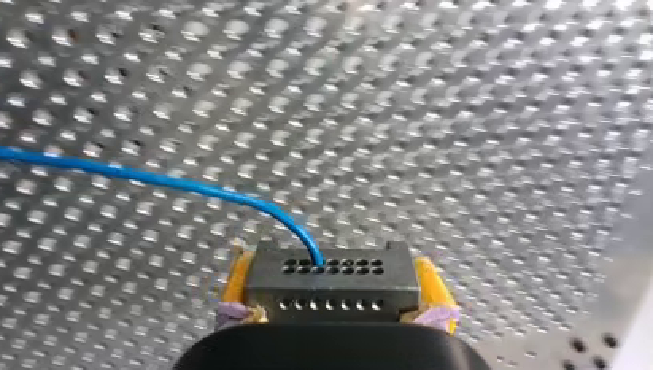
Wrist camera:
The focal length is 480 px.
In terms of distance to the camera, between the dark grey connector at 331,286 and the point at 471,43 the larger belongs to the point at 471,43.
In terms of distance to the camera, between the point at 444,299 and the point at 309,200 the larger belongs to the point at 309,200.
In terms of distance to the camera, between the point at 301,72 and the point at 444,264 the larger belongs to the point at 444,264.
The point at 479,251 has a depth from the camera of 34.1 cm.
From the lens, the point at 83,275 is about 30.2 cm away.
